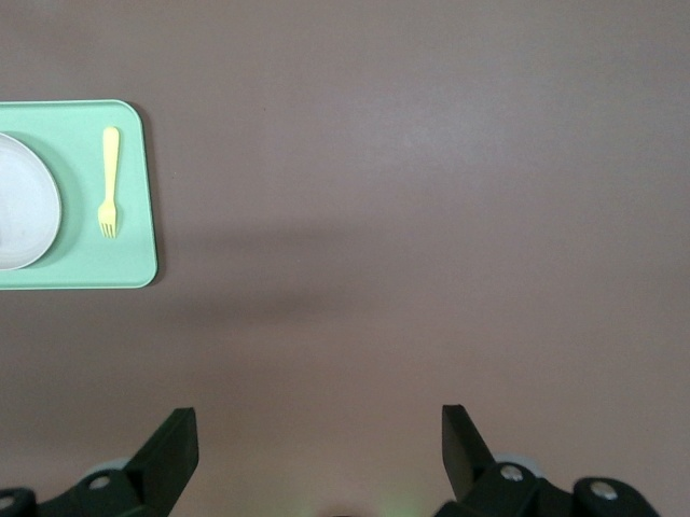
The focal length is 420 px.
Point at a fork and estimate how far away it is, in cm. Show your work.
Pixel: (110, 181)
Edge pixels: (107, 236), (110, 126)
Size in pixels = sqrt((110 - 107)**2 + (236 - 126)**2) = 110 px
True size ~ 15.6 cm
Distance = focal length * true size / size in pixels = 420 * 15.6 / 110 = 59.6 cm
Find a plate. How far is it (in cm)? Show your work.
Pixel: (21, 206)
Edge pixels: (30, 150), (30, 263)
Size in pixels = 263 - 150 = 113 px
True size ~ 16.4 cm
Distance = focal length * true size / size in pixels = 420 * 16.4 / 113 = 61.0 cm
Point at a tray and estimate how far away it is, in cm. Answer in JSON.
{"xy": [135, 195], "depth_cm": 59.6}
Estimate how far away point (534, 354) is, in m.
0.629
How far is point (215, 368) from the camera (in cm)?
65.1
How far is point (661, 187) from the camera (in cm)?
57.2
